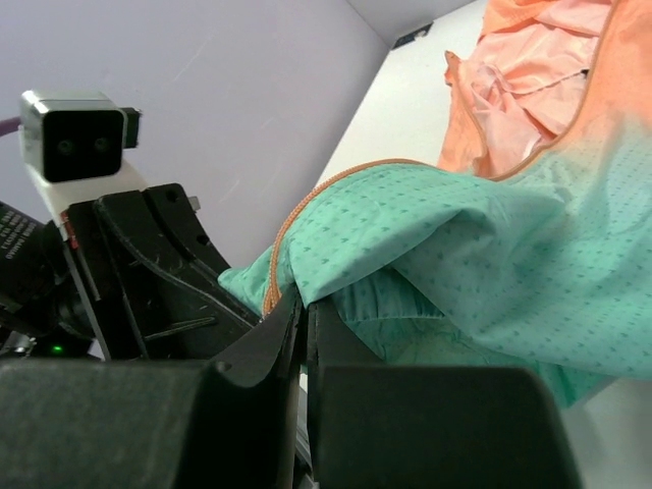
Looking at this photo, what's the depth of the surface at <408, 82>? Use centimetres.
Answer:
73.1 cm.
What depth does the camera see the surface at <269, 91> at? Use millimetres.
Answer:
789 mm.
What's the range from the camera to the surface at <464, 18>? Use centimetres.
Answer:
68.3 cm.
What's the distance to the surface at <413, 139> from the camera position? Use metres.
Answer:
0.625 m.
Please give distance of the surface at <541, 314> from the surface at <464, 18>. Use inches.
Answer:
26.2 in.
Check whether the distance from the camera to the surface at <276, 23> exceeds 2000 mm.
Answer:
No.
